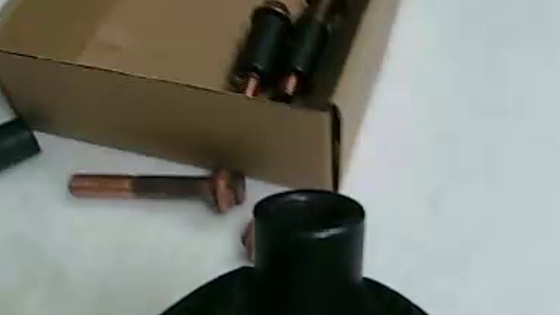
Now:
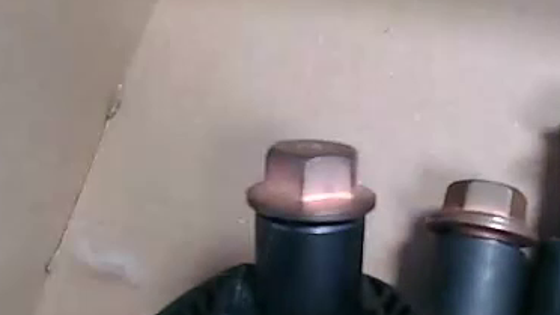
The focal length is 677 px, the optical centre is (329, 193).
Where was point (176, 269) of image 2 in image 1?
[142, 52]
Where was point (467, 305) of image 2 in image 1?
[263, 41]
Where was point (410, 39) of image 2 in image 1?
out of view
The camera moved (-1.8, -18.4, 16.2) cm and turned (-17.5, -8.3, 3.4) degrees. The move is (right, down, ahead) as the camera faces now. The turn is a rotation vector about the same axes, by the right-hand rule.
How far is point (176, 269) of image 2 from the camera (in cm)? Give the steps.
In image 1: (142, 52)
Lens distortion: small
Corrected for the turn = (142, 52) rotated by (17.5, 8.3, -3.4) degrees = (214, -168)
Disparity in y = -168 - 269 = -437 px
Pixels from centre = -168 - 193 = -361 px
Depth = (focal length * move down - pixels from centre * move ahead) / disparity = (677 * (-18.4) - (-361) * 16.2) / (-437) = (-12456.8 - (-5848.2)) / (-437) = -6608.6 / (-437) = 15.1 cm
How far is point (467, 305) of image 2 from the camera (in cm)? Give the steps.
In image 1: (263, 41)
Lens distortion: small
Corrected for the turn = (263, 41) rotated by (17.5, 8.3, -3.4) degrees = (343, -197)
Disparity in y = -197 - 305 = -502 px
Pixels from centre = -197 - 193 = -390 px
Depth = (focal length * move down - pixels from centre * move ahead) / disparity = (677 * (-18.4) - (-390) * 16.2) / (-502) = (-12456.8 - (-6318)) / (-502) = -6138.8 / (-502) = 12.2 cm
